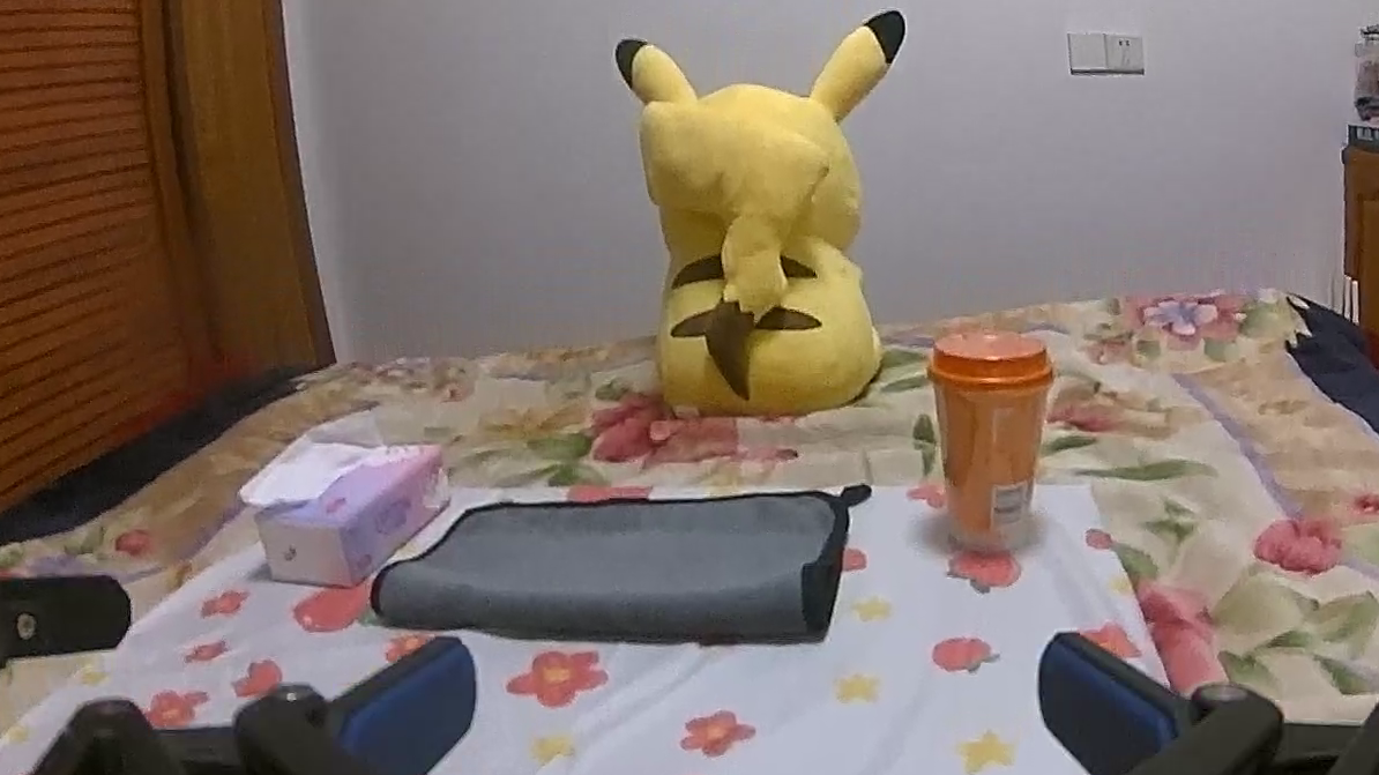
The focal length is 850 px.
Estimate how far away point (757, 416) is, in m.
0.796
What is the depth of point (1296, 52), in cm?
142.0
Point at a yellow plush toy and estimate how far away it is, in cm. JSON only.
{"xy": [754, 181], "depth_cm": 73.0}
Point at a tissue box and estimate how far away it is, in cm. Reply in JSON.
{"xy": [337, 536], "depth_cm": 49.3}
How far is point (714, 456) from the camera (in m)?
0.719
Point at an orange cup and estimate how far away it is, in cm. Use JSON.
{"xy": [991, 379], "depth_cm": 45.4}
